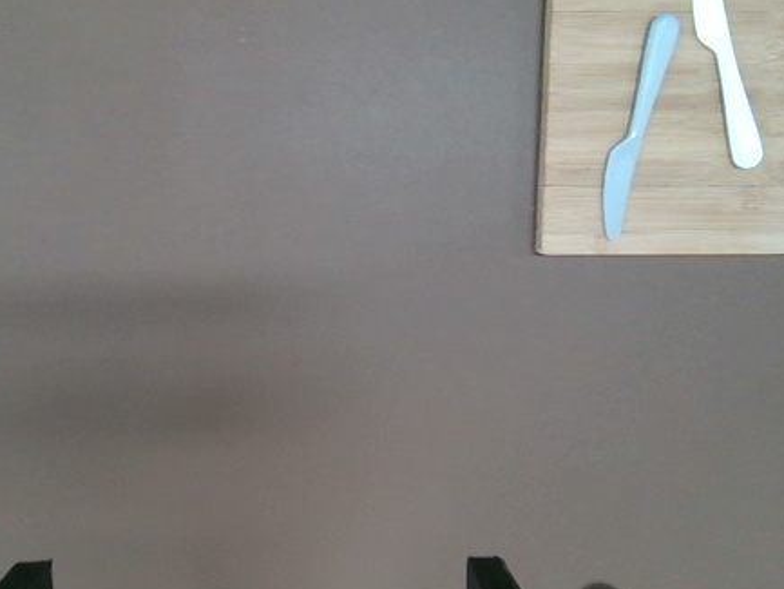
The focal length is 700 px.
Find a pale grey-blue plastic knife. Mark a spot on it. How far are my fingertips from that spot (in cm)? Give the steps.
Where the fingertips would meet: pixel (260, 570), depth ≈ 16.4 cm
Pale grey-blue plastic knife: pixel (661, 38), depth ≈ 54.1 cm
Ahead = object depth - fingertip depth = 54.1 - 16.4 = 37.7 cm
Right of the fingertips ≈ 28.8 cm
Down from the fingertips ≈ -27.4 cm
Total distance = √(ahead² + right² + down²) = √(37.7² + 28.8² + (-27.4)²) = 54.8 cm
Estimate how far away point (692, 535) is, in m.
0.622
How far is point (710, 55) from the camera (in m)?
0.544
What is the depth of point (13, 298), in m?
0.594
